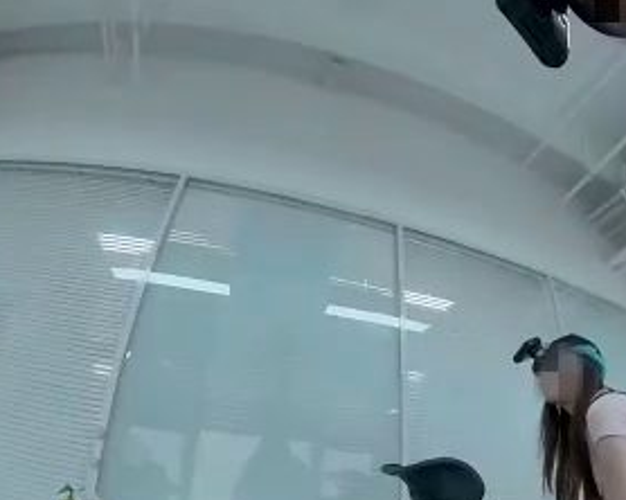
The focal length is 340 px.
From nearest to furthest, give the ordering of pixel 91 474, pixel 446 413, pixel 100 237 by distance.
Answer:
pixel 91 474
pixel 446 413
pixel 100 237

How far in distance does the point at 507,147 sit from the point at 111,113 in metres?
2.595

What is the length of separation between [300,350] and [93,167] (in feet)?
4.326

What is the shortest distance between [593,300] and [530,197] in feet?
2.783

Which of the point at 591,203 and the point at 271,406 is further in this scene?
the point at 591,203

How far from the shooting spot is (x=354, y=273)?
148.8 centimetres

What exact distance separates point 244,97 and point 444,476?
84.58 inches

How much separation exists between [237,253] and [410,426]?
39.00 inches

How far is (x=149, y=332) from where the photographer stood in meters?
1.156

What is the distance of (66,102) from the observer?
1.793 metres

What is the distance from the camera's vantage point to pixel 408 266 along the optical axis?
1.580 meters

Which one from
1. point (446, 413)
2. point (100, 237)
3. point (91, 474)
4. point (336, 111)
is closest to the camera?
point (91, 474)

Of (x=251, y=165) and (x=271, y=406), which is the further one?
(x=251, y=165)

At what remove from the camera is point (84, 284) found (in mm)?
1214

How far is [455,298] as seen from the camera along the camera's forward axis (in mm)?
1540

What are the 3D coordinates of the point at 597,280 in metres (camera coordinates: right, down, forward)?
(1.990, 0.092, 1.962)

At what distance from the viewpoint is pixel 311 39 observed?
203.3cm

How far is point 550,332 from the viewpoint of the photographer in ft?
5.170

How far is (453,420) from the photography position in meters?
1.171

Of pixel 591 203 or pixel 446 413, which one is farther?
pixel 591 203

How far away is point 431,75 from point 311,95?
74.0 cm

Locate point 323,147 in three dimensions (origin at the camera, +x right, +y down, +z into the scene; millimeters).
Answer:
(52, -569, 1936)

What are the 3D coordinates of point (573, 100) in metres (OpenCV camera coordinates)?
(1.592, -1.061, 1.862)
